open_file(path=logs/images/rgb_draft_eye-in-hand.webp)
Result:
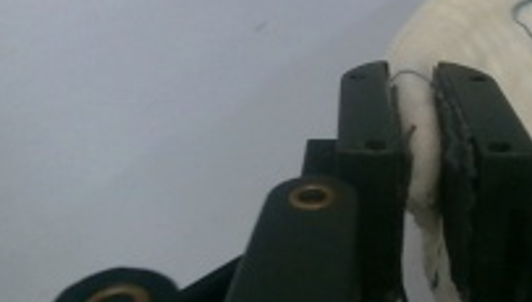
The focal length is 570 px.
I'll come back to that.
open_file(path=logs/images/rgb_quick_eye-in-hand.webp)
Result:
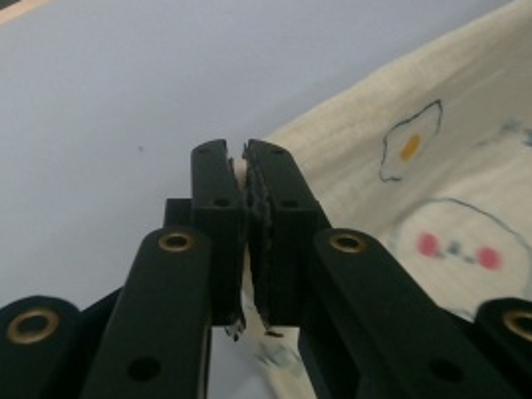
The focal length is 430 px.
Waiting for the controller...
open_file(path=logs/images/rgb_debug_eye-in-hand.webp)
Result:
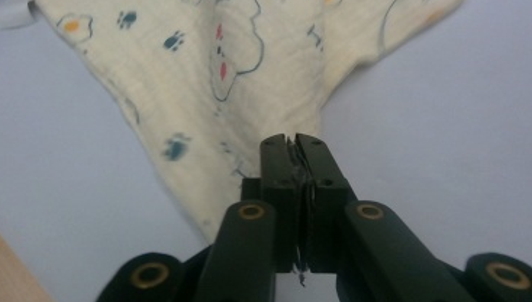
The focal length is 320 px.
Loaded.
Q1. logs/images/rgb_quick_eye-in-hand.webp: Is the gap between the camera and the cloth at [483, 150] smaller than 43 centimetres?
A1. yes

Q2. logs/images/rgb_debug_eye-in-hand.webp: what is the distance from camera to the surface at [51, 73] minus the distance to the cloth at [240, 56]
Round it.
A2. 5 centimetres

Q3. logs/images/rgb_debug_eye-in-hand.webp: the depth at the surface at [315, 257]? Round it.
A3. 8 centimetres

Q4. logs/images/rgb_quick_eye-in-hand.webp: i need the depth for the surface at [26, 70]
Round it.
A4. 21 centimetres

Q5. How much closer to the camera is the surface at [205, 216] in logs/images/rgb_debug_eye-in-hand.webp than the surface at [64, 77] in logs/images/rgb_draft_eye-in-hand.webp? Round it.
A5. 3 centimetres

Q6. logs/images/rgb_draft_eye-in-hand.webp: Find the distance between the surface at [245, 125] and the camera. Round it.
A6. 18 centimetres

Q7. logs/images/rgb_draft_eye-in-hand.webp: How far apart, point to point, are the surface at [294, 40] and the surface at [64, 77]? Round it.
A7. 8 centimetres

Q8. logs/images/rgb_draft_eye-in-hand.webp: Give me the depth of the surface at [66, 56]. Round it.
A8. 20 centimetres

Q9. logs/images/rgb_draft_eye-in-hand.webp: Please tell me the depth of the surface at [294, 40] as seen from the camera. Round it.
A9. 19 centimetres

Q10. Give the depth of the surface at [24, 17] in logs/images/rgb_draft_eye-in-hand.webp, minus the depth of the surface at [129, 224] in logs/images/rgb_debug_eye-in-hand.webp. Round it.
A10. 4 centimetres

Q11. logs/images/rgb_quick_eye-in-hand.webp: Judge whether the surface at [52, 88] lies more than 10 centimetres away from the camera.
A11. yes

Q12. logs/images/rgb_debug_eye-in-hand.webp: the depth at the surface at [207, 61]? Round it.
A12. 19 centimetres

